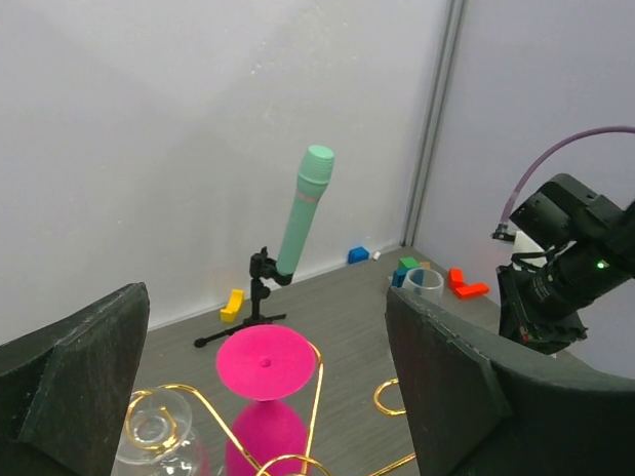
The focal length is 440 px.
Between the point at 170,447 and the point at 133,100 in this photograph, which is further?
the point at 133,100

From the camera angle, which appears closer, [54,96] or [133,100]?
[54,96]

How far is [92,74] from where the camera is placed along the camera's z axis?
23.55 inches

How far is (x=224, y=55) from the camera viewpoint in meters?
0.702

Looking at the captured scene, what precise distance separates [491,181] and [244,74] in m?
0.563

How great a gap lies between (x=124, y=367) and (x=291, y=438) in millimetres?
275

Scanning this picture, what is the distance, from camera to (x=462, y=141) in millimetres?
1007

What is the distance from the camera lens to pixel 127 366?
0.403 ft

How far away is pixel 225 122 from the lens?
75.6 cm

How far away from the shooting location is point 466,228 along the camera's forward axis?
41.31 inches

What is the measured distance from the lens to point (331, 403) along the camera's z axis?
72.6 cm

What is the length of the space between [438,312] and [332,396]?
0.666 m

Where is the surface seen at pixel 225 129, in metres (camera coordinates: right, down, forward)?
(-0.163, -0.189, 0.763)

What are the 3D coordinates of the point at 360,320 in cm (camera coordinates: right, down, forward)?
(8.4, 16.7, 90.7)

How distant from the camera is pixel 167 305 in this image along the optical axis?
85.1cm

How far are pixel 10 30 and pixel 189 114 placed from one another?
0.266 meters

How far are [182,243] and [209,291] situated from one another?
13.9 cm

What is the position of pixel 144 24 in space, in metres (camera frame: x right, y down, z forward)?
(-0.248, -0.306, 0.610)

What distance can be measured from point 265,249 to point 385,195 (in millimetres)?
457

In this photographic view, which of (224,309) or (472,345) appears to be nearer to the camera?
(472,345)

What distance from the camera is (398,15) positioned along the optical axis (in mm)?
872

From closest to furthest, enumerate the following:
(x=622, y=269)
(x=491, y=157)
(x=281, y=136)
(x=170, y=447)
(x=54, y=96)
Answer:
(x=170, y=447) < (x=622, y=269) < (x=54, y=96) < (x=281, y=136) < (x=491, y=157)

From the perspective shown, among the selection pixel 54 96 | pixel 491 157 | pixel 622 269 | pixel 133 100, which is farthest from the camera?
pixel 491 157
